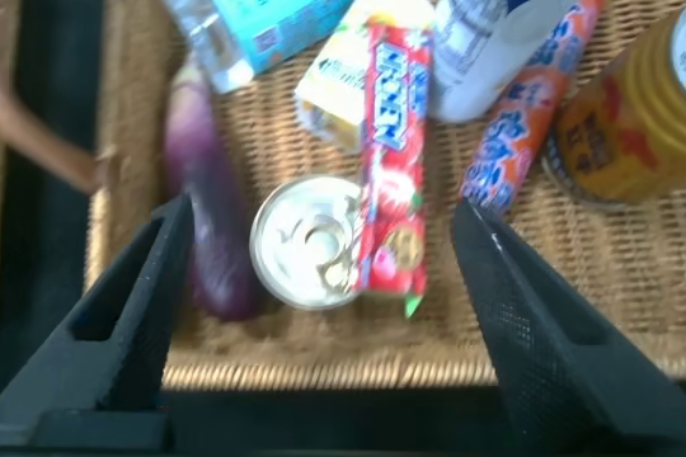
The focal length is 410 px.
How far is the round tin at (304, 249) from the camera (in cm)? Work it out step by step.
Physical size ~ 6.6 cm
Opposite edges: (304, 177), (304, 309)
Apparent size = 309 - 177 = 132 px
Depth = focal length * physical size / apparent size = 410 * 6.6 / 132 = 20.5 cm
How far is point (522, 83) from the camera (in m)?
0.217
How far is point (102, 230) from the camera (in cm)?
18.9
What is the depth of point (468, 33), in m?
0.172
